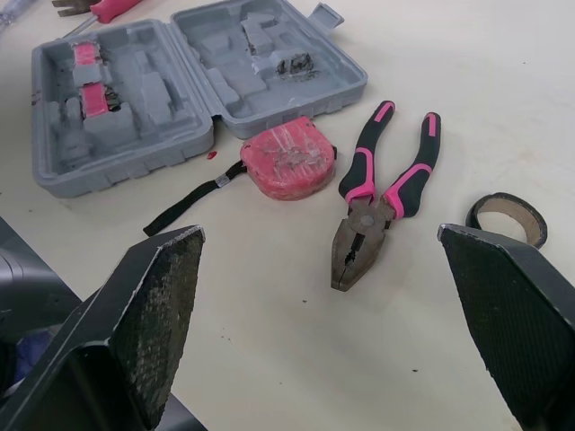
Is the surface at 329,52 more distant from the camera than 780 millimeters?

no

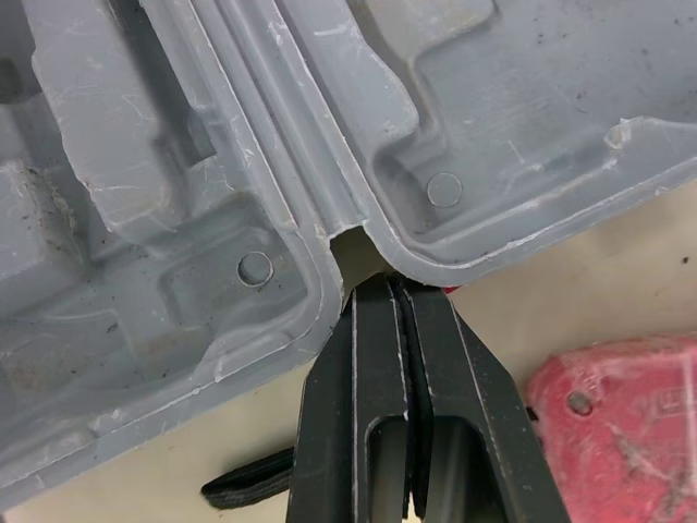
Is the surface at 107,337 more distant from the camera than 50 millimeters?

yes

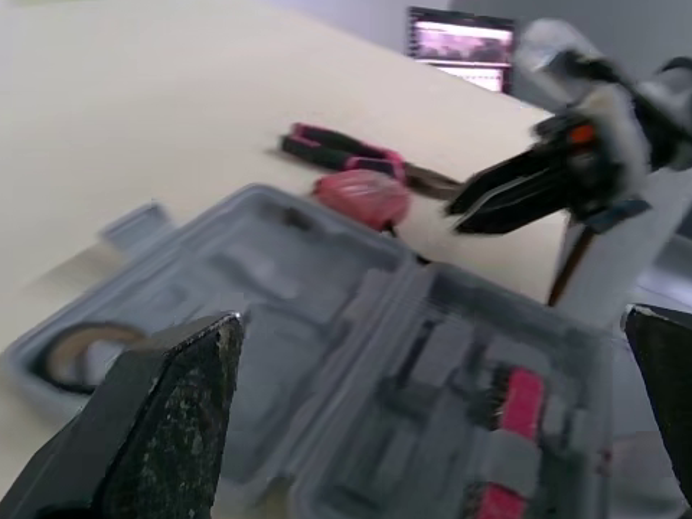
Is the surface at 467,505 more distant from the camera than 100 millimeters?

yes

